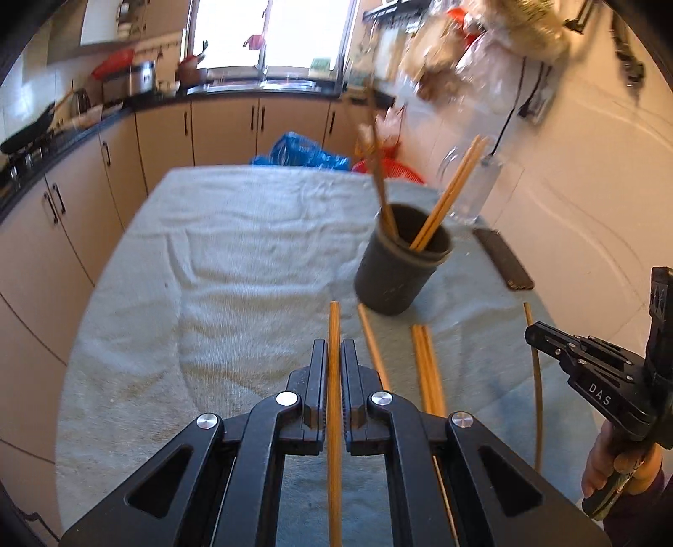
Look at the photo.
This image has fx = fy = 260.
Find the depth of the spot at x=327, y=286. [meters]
0.303 m
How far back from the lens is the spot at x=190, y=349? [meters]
0.214 m
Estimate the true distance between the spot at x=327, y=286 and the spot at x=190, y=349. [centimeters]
16.8 cm
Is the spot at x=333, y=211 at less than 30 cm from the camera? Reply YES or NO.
NO
